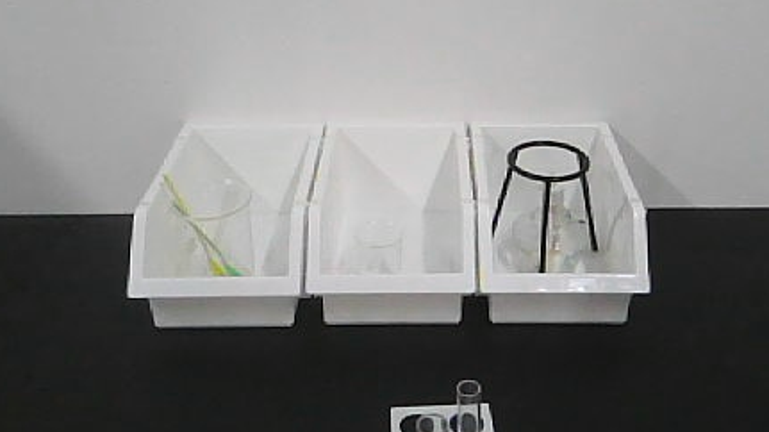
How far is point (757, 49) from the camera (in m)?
0.952
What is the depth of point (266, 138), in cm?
96.8
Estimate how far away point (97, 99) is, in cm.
96.8
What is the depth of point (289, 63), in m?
0.946
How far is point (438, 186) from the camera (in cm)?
100.0
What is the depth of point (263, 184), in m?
0.991
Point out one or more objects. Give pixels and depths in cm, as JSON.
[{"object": "black wire tripod stand", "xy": [548, 159], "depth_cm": 98.1}, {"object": "clear flask in right bin", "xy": [552, 236], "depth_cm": 89.8}, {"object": "yellow green stirring rod", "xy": [218, 257], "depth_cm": 90.3}]
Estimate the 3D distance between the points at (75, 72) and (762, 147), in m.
0.772
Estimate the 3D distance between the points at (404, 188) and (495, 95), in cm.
14.8
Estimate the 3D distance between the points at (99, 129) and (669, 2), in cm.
64.0
